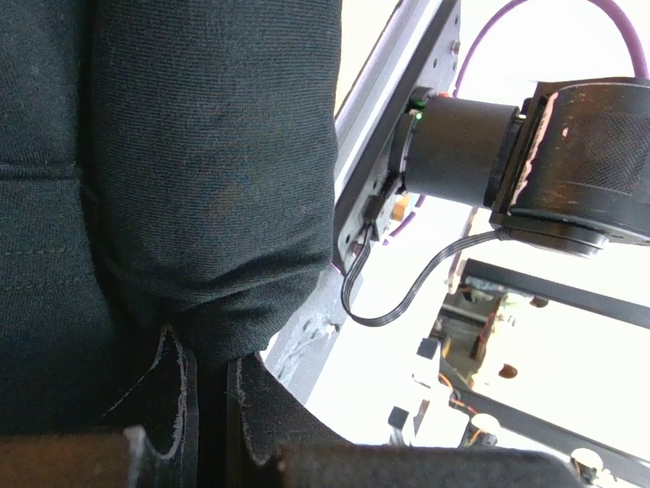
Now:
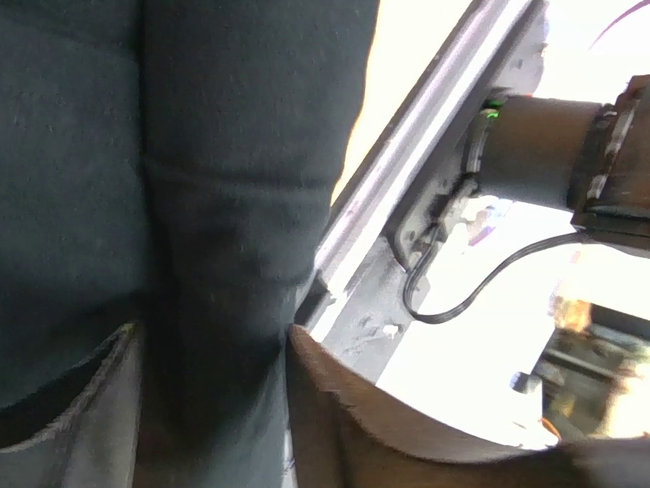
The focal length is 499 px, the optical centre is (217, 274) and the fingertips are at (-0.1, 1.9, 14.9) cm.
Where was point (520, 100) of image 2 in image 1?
[439, 100]
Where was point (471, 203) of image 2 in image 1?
[396, 198]
